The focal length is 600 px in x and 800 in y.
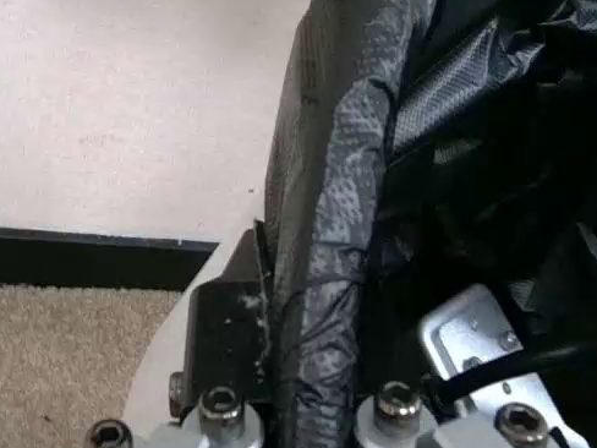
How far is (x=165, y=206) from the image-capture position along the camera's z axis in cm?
61.7

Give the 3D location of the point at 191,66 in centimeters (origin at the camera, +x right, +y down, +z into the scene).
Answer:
(-10.0, -10.9, 54.3)

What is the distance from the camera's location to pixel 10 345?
55.2cm

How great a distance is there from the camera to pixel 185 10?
1.682 ft

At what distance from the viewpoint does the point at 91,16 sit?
487 millimetres

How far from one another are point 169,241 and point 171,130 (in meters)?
0.109

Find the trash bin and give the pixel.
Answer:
(166,350)

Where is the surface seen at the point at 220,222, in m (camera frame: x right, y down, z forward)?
(-0.087, -0.001, 0.651)

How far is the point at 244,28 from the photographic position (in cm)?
54.2

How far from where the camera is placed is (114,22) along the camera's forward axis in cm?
49.6

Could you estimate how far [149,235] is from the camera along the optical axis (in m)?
0.632

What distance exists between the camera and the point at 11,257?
0.577 m
